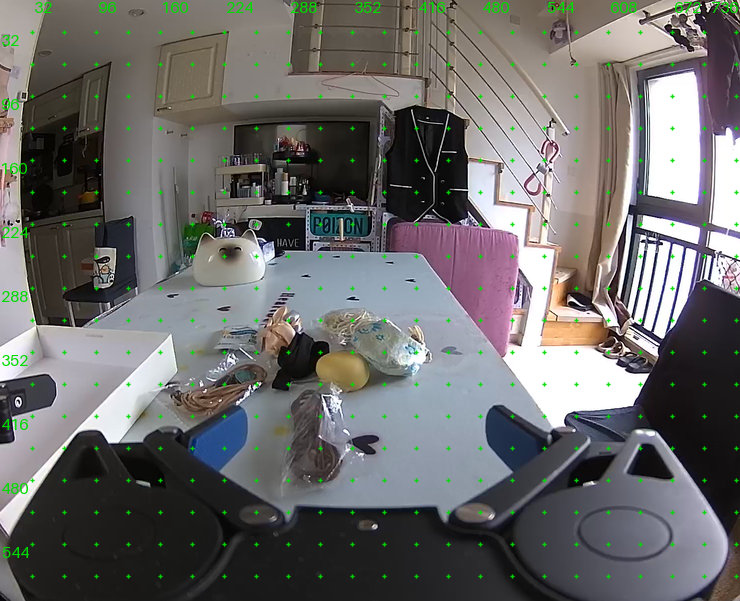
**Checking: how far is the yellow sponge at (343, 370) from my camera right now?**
39.2 centimeters

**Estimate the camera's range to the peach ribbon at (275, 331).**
47.5 centimeters

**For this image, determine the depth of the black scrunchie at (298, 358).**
41.5 centimeters

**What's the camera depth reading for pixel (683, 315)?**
78.6 centimeters

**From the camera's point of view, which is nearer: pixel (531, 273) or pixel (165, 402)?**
Pixel (165, 402)

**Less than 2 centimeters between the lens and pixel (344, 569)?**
Nope

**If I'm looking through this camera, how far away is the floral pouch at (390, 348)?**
41.1 centimeters

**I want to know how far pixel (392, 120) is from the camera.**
191.2 centimeters

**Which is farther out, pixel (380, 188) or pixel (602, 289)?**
Pixel (602, 289)

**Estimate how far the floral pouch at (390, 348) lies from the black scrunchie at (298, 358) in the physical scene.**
10.6 centimeters

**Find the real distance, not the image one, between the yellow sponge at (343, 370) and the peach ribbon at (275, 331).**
13.2 centimeters

